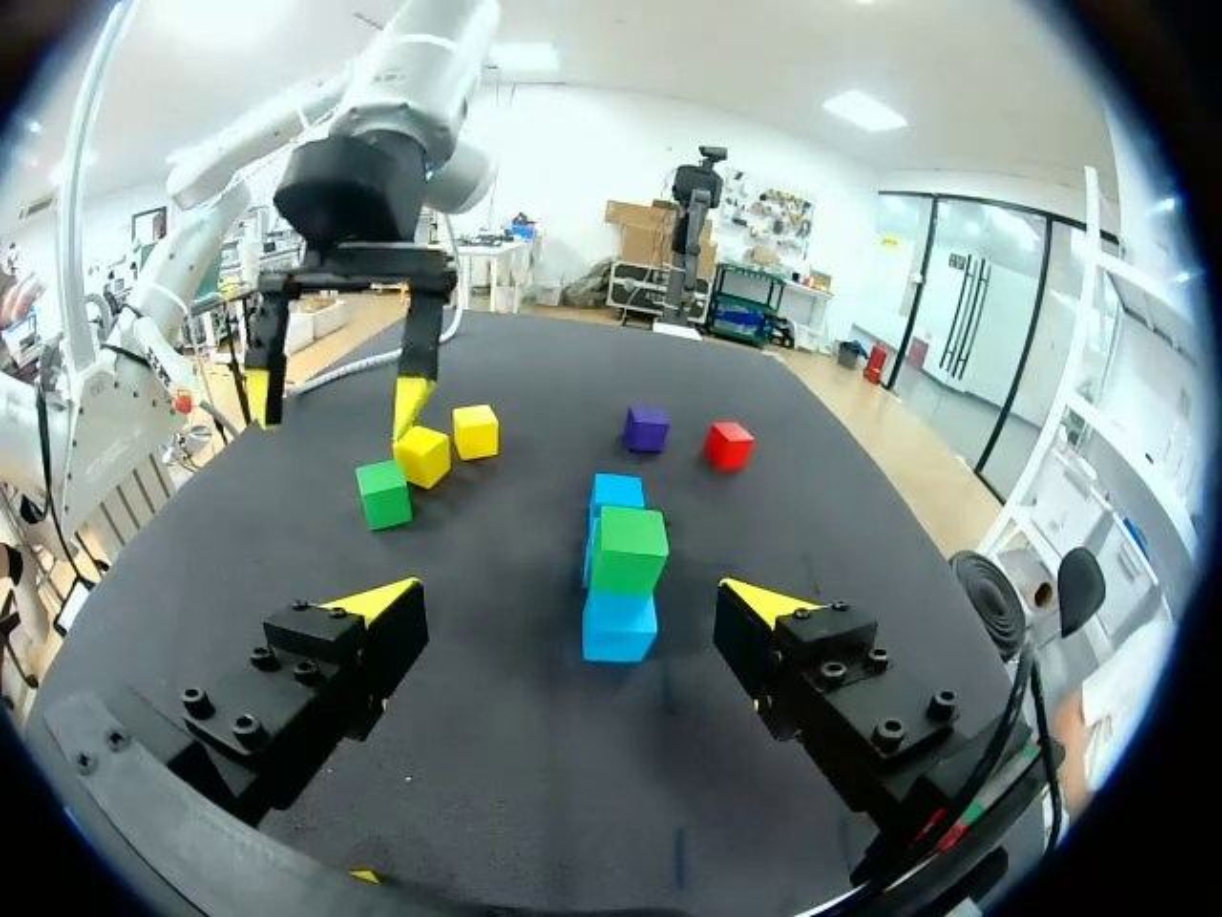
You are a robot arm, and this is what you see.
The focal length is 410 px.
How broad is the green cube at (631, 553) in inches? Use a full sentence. The green cube at (631, 553) has a width of 1.2 inches.
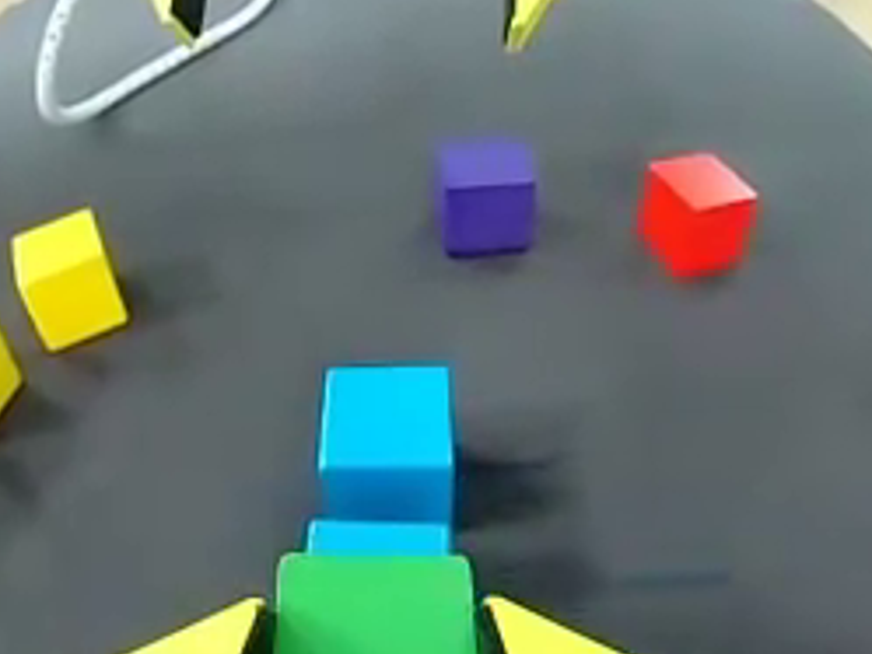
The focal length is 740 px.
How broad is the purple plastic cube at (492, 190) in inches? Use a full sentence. The purple plastic cube at (492, 190) has a width of 1.3 inches.
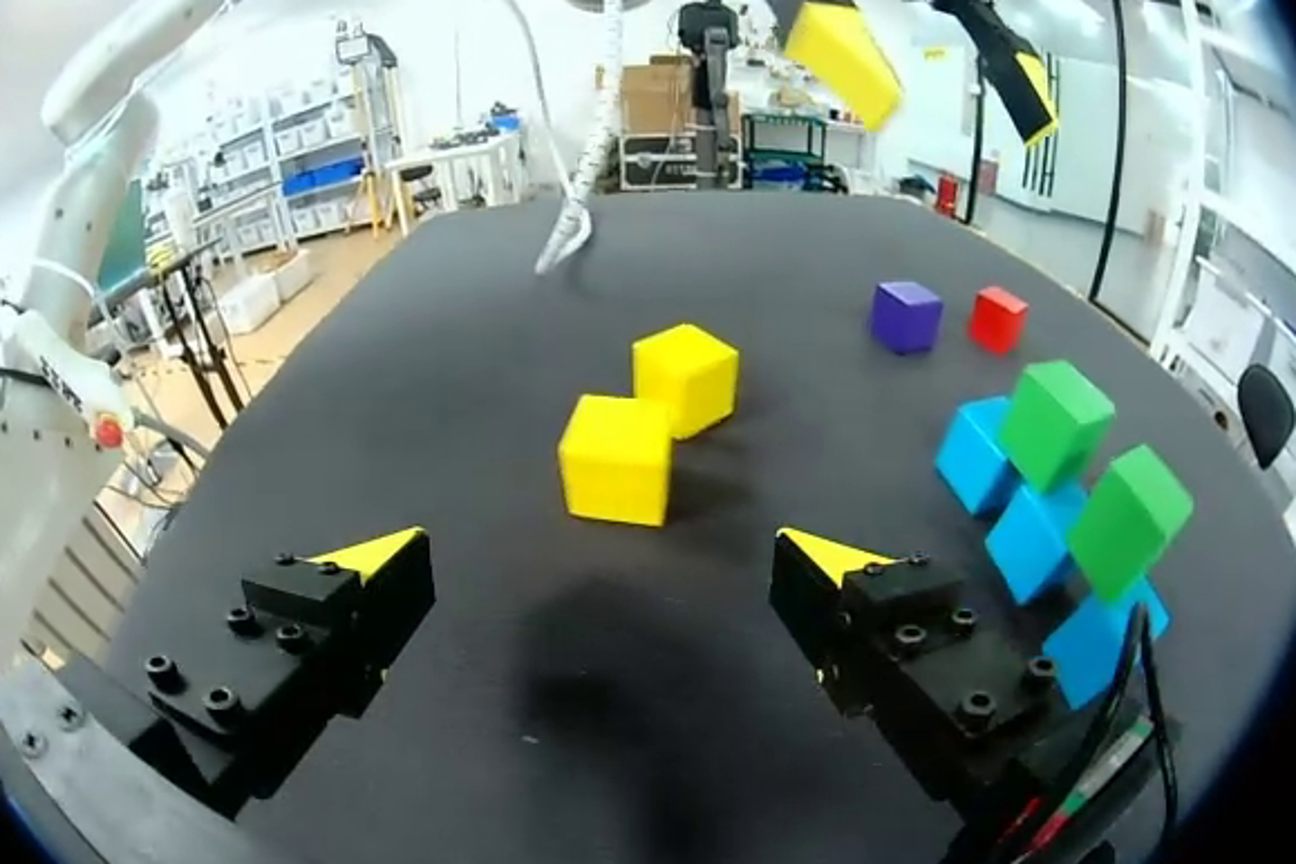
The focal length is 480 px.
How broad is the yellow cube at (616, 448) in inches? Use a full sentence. The yellow cube at (616, 448) has a width of 1.3 inches.
